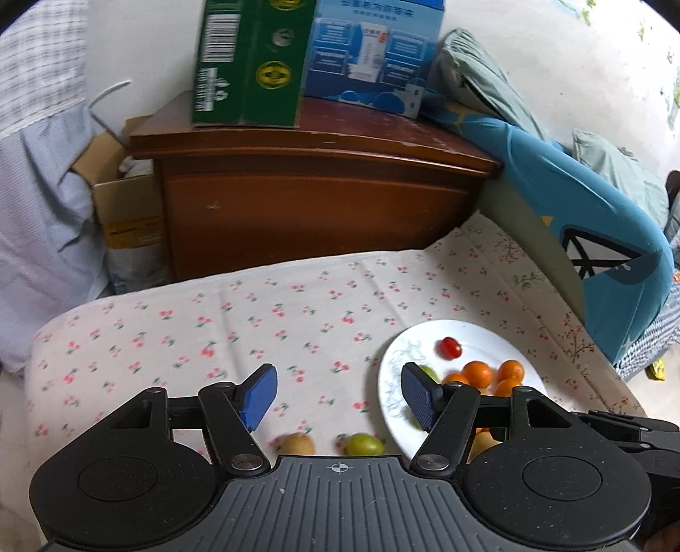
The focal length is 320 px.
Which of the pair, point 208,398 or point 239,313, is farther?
point 239,313

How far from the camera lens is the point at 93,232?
431 mm

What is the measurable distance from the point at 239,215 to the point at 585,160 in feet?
3.42

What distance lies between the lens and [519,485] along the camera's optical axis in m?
0.05

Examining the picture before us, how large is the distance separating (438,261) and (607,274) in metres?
0.25

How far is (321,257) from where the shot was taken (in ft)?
1.35

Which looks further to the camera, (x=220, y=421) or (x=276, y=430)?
(x=276, y=430)

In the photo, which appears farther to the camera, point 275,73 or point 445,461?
point 275,73

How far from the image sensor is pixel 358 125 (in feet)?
1.21

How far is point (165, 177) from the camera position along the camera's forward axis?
30.4 centimetres

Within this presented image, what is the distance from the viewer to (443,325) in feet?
1.16

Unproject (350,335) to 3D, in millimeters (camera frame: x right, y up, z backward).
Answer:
(10, -45, -333)

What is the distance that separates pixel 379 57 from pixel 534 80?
1.993 ft

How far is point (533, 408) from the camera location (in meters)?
0.08

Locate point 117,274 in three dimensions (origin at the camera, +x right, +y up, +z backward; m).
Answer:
(-0.415, 0.035, -0.486)

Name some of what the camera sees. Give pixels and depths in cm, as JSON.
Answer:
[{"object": "tan fruit", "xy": [298, 443], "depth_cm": 21.9}, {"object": "green fruit", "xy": [364, 443], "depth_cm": 22.9}, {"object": "blue cushion", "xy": [595, 221], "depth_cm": 27.6}, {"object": "wooden cabinet", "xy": [319, 191], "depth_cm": 37.7}, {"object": "blue box", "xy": [370, 51], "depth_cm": 44.2}, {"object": "green carton", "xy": [250, 63], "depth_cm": 23.9}]

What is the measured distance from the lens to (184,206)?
33.5cm

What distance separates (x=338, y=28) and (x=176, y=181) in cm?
40.6
